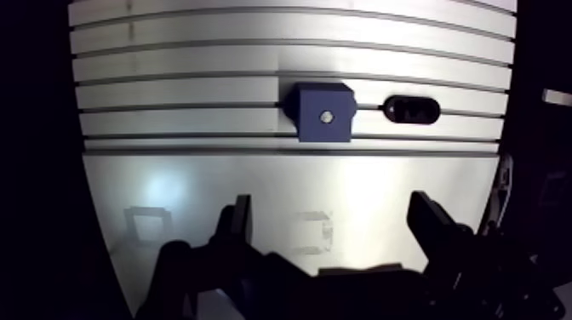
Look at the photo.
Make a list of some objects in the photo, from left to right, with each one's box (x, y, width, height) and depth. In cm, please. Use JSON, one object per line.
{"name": "blue box", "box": [282, 83, 75, 59], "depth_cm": 44.2}
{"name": "black oval object", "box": [381, 95, 60, 29], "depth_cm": 49.5}

